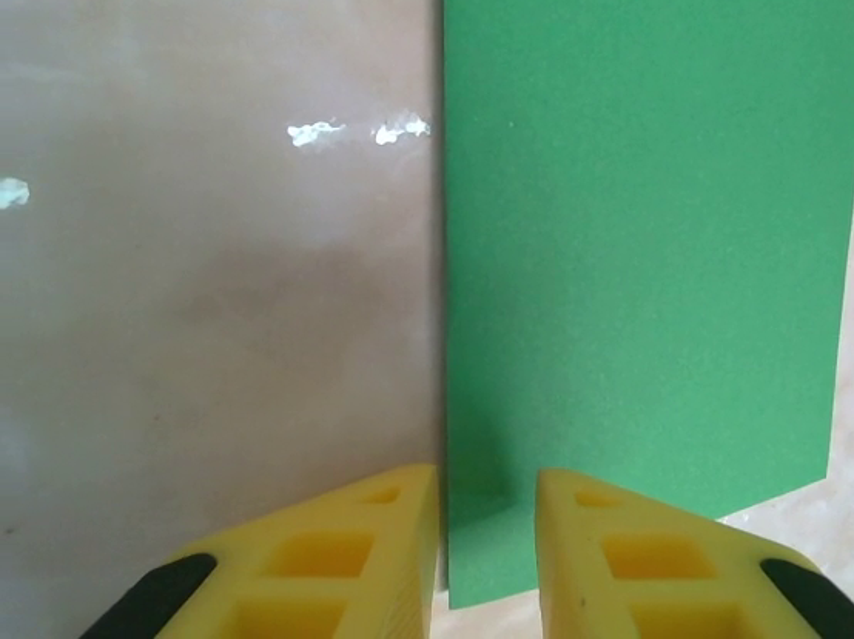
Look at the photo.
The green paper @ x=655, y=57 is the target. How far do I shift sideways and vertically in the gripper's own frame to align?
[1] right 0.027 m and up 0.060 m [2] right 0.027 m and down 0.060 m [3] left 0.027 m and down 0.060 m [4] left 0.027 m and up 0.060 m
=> [1]
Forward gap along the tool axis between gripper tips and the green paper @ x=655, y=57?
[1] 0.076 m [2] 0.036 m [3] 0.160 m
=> [2]
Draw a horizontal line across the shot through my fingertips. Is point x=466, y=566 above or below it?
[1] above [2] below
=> [2]
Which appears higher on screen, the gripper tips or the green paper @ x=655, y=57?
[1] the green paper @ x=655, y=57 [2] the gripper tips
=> [1]
